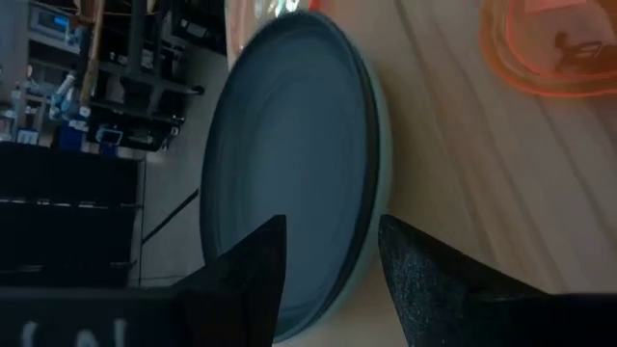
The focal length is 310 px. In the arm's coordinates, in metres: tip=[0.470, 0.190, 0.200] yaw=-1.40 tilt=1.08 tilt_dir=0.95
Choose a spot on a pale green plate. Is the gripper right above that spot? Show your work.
Pale green plate: at (382, 184)
Going straight down, the gripper lands at: (545, 256)
Gap right in the image ≈ 0.004 m
Gap up in the image ≈ 0.020 m
Image right, in the arm's axes = (cos(yaw), sin(yaw)) = (cos(-1.40), sin(-1.40)) = (0.170, -0.985)
Image up, in the arm's axes = (-sin(yaw), cos(yaw)) = (0.985, 0.170)
Move = gap right × image right + gap up × image up = 0.004 × (0.170, -0.985) + 0.020 × (0.985, 0.170) = (0.020, -0.001) m
New position = tip + move = (0.470, 0.190) + (0.020, -0.001) = (0.490, 0.189) m
Length of the move = √(0.020² + (-0.001)²) = 0.02002 m
Lined up (within 0.02 m)? 0.02002 ≥ 0.02, so no
